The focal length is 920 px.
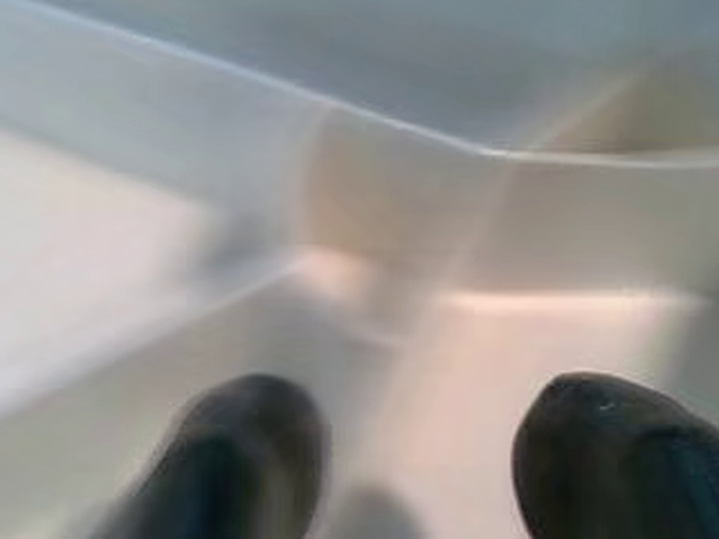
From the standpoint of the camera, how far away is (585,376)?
0.329ft

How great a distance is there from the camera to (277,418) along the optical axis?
0.090 metres

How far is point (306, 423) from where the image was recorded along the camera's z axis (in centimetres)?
10.0

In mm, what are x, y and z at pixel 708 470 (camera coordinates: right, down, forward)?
(27, 15, 70)

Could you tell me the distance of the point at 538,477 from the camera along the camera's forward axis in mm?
96

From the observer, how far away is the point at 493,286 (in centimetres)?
16.0

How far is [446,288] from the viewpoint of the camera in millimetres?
160

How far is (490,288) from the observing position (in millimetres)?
160

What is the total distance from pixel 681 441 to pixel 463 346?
0.263ft

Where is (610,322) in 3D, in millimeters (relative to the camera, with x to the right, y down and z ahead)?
(42, 9, 155)

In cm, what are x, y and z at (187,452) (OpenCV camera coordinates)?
(-1.4, 1.5, 7.5)

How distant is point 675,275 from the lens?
6.26 inches

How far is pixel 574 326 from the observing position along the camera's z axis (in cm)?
15.6
